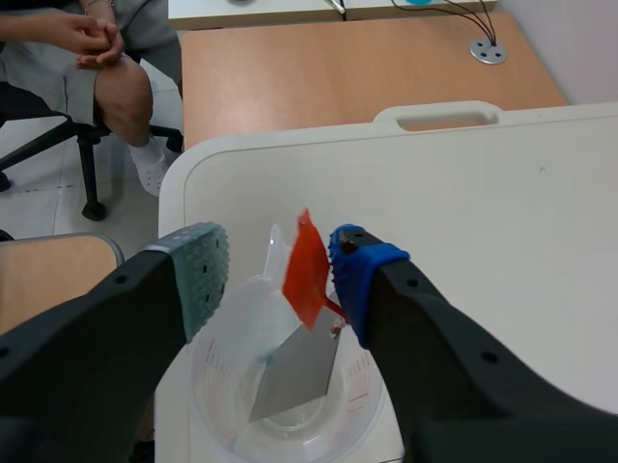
Tell me how far into the scene the white folding desk at (463, 193) sits, measured from the camera. Roughly is fine. Reply in plain English.
Looks like 0.33m.
The spot at pixel (401, 87) — depth? Roughly is fine. Reply in plain English.
0.68m or so.
How far off is the spot at pixel (60, 173) from whoever took this picture? Roughly is fine. Reply in plain English.
1.41m.
